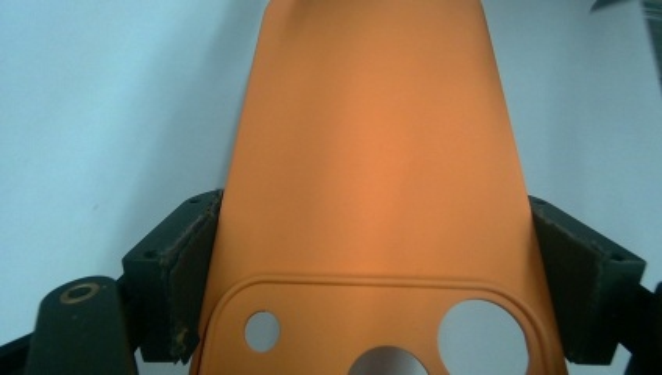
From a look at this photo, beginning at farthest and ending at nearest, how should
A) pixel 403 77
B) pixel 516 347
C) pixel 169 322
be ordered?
pixel 516 347 > pixel 403 77 > pixel 169 322

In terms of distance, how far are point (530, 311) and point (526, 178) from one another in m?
0.110

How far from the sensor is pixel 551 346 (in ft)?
0.208

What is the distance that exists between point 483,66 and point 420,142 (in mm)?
31

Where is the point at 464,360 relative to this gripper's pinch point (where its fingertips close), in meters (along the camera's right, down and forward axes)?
(0.040, 0.057, 0.013)

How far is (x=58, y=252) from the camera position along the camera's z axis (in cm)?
13.9

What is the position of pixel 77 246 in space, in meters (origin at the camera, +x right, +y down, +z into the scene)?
(-0.106, 0.024, 0.140)

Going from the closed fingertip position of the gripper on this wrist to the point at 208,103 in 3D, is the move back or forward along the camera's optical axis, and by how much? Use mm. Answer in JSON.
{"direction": "forward", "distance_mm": 57}

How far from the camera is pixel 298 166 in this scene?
78mm

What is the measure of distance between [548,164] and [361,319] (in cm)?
14.2

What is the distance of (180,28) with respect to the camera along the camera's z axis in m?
0.191

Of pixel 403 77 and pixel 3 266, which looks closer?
pixel 403 77

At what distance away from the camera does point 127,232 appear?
143 millimetres

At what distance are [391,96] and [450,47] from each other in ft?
0.081

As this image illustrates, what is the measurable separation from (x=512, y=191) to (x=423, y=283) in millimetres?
30

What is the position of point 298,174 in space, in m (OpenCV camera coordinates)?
(-0.007, -0.003, 0.078)

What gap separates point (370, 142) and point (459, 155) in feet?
0.068

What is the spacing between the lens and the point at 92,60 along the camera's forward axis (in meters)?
0.181

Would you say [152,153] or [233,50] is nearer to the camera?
[152,153]

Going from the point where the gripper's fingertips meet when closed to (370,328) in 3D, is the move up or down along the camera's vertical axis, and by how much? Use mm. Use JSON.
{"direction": "down", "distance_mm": 19}

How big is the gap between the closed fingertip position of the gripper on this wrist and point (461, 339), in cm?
6.6

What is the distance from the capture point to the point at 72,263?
0.451 feet

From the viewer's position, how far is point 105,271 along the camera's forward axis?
0.137 metres

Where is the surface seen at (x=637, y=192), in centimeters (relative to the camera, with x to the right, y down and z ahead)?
(14.1, 0.2, 15.4)

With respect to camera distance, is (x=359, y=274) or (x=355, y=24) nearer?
(x=359, y=274)

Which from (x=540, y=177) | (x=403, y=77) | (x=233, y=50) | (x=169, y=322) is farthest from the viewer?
(x=233, y=50)

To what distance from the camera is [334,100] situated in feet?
0.285
